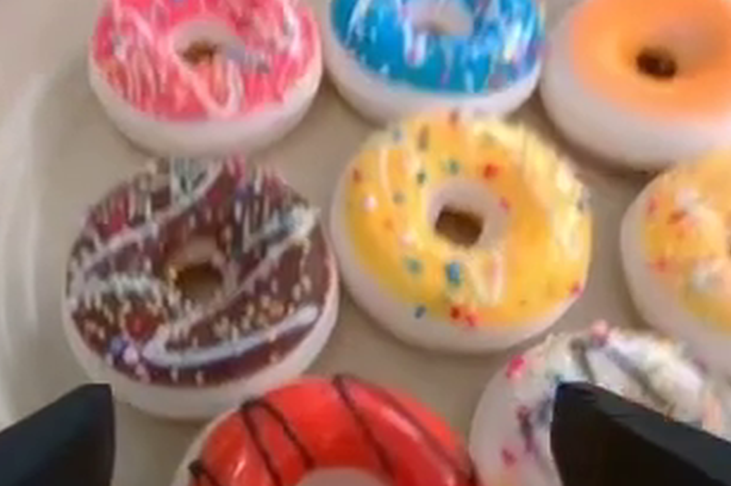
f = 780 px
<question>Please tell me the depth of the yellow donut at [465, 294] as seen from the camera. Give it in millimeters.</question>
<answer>135 millimeters.</answer>
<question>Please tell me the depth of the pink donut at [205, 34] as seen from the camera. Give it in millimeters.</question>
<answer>164 millimeters.</answer>
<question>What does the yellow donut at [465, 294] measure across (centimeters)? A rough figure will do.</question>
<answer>5 centimeters.</answer>
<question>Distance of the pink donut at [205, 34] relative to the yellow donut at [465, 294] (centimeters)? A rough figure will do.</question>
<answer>8 centimeters.</answer>
